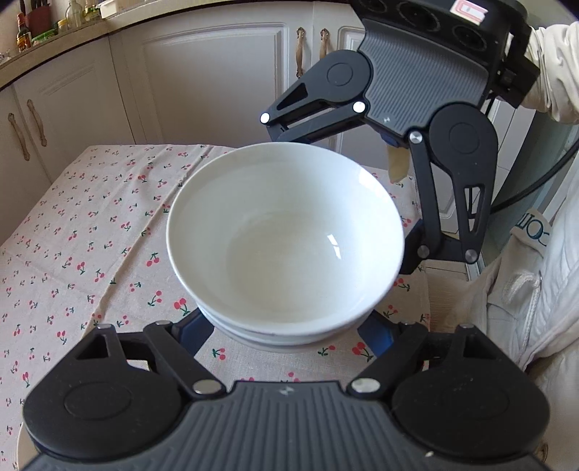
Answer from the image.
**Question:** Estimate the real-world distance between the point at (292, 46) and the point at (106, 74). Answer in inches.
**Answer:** Best guess: 23.3 inches.

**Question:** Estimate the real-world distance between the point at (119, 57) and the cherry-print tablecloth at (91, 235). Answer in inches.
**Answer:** Best guess: 28.3 inches.

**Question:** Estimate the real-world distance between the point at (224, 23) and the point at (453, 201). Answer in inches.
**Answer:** Best guess: 34.0 inches.

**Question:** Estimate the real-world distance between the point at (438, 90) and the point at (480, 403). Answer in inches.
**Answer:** Best guess: 5.8 inches.

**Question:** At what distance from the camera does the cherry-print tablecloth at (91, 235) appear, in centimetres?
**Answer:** About 27.1 centimetres.

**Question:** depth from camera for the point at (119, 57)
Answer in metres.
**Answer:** Approximately 0.577 metres.

